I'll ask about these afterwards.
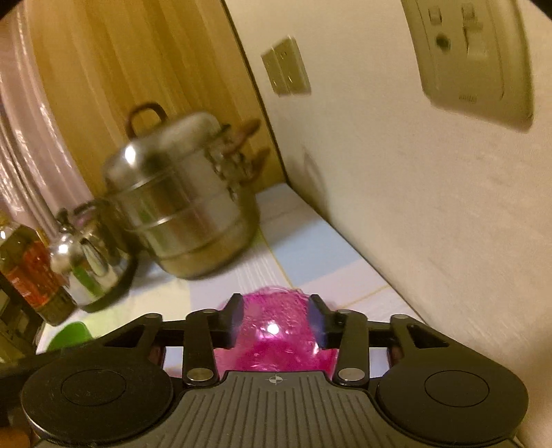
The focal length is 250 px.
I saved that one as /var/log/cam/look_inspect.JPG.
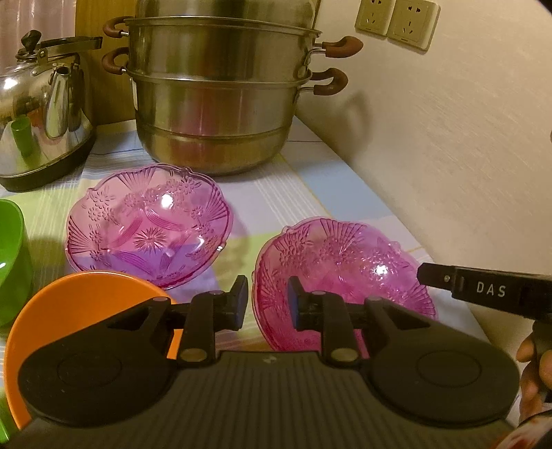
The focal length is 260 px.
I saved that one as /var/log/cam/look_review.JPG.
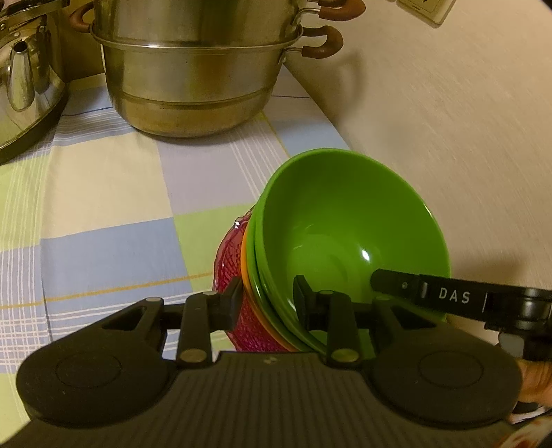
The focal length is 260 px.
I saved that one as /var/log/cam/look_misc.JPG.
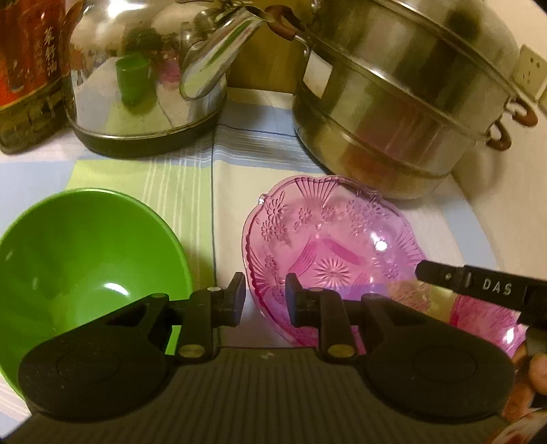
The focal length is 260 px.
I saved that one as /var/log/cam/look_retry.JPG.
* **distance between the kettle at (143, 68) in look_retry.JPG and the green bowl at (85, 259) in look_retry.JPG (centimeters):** 18.6
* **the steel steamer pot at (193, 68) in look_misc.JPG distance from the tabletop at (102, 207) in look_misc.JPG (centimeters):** 18.5
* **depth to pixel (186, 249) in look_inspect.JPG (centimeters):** 44.0
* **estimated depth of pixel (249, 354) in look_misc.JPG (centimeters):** 6.2
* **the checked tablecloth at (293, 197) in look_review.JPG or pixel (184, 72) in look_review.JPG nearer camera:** pixel (184, 72) in look_review.JPG
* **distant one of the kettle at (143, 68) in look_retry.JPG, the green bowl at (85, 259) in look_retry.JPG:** kettle
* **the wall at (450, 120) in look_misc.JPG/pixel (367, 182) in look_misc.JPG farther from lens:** wall at (450, 120) in look_misc.JPG
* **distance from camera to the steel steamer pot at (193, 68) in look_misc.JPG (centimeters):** 22.4
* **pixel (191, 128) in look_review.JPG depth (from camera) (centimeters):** 29.7
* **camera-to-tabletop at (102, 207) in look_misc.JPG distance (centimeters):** 25.0
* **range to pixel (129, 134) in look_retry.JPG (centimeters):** 24.2
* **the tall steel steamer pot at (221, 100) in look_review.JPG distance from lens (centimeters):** 27.7
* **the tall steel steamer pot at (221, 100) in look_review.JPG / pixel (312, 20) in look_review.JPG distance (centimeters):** 17.9
